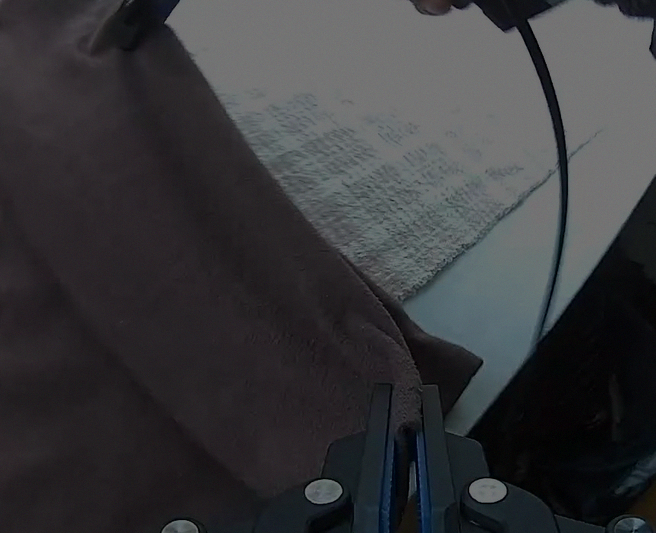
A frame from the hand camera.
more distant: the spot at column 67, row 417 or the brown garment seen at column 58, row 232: The brown garment seen at column 58, row 232
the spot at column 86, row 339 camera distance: 18.1 centimeters
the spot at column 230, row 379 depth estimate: 17.7 centimeters
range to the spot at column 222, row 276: 19.3 centimeters
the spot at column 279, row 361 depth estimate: 18.1 centimeters
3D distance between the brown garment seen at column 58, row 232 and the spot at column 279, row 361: 11.9 centimeters
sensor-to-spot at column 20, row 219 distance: 19.6 centimeters
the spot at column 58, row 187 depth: 19.9 centimeters
